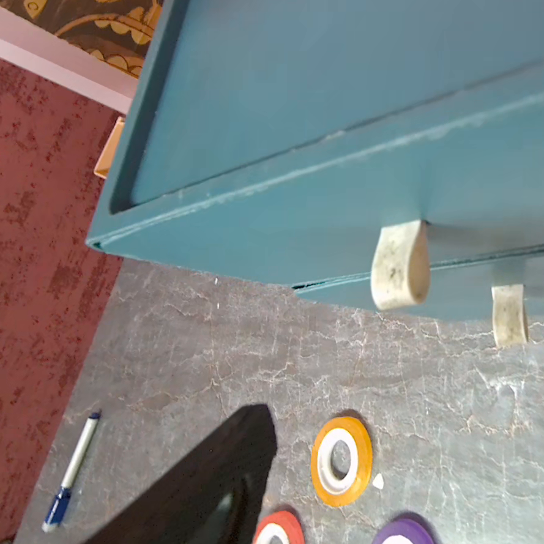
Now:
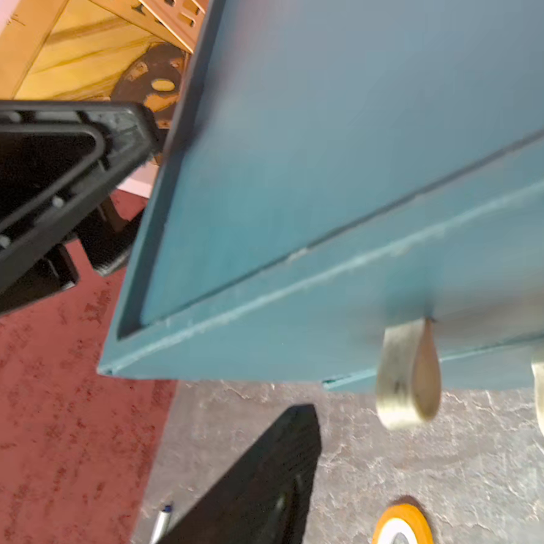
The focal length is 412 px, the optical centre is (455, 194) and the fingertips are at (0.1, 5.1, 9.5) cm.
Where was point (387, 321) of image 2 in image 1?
[385, 220]
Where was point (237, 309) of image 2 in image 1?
[265, 182]
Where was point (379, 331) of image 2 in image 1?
[376, 229]
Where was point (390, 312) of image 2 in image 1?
[392, 210]
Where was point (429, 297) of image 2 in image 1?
[427, 200]
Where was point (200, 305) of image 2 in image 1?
[218, 179]
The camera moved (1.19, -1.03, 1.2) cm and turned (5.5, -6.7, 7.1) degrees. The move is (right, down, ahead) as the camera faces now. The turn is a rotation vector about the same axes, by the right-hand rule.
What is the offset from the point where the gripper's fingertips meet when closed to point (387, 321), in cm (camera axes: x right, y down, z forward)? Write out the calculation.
In image 1: (385, 220)
Lens distortion: small, but non-square pixels can throw off triangulation
Estimated depth: about 9.4 cm
Right of the camera: about -1.6 cm
Down from the camera: about 2.7 cm
Offset = (right, down, depth) - fingertips = (-1.6, 2.7, 9.4) - (0.1, 5.1, 9.5) = (-1.7, -2.4, -0.1) cm
Between the fingers? no
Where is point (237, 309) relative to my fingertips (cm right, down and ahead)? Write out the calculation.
In image 1: (265, 182)
Lens distortion: small
Corrected for the turn = (265, 182) rotated by (-5.5, 6.7, -7.1) degrees = (322, 241)
Parallax in x = 322 - 237 = 85 px
Pixels from centre = 322 - 455 = -133 px
Depth = (focal length * move right - pixels from centre * move ahead) / parallax = (412 * 1.19 - (-133) * 1.2) / 85 = (490.28 - (-159.6)) / 85 = 649.88 / 85 = 7.6 cm
Right of the camera = (x - centre x) * depth / focal length = (237 - 455) * 7.6 / 412 = -4.0 cm
Down from the camera = (y - centre y) * depth / focal length = (309 - 194) * 7.6 / 412 = 2.1 cm
Offset = (right, down, depth) - fingertips = (-4.0, 2.1, 7.6) - (0.1, 5.1, 9.5) = (-4.1, -3.0, -1.9) cm
Between the fingers? no
